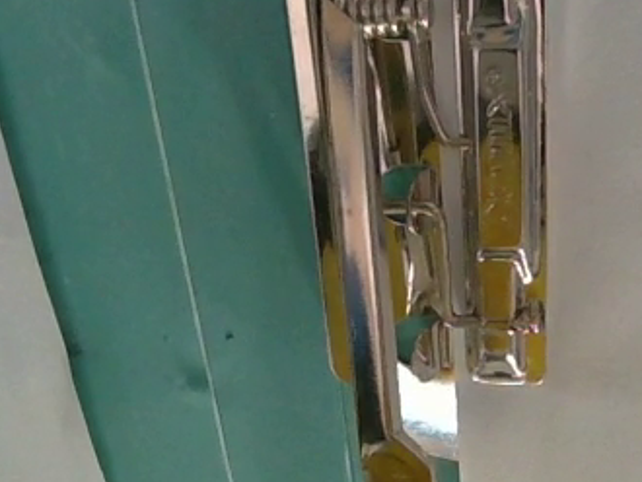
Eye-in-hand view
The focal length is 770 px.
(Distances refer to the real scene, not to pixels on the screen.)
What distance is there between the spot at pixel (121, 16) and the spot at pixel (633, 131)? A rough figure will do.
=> 66 mm.
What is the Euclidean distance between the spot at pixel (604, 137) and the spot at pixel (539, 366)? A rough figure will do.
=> 33 mm.
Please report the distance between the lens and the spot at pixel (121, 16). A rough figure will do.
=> 101 mm.
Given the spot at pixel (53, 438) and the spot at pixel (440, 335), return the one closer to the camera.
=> The spot at pixel (440, 335).
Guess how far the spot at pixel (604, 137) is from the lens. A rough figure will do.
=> 93 mm.
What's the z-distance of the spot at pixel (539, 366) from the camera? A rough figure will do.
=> 105 mm.
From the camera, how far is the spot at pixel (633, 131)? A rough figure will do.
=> 92 mm.
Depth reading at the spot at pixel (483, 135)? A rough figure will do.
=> 94 mm.
